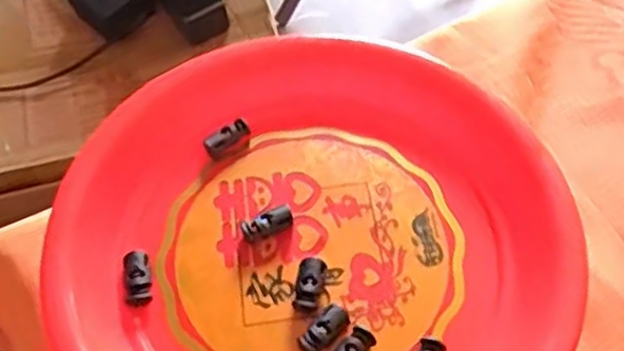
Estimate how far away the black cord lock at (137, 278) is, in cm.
38.3
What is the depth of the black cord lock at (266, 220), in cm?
40.0
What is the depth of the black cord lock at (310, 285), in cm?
38.1
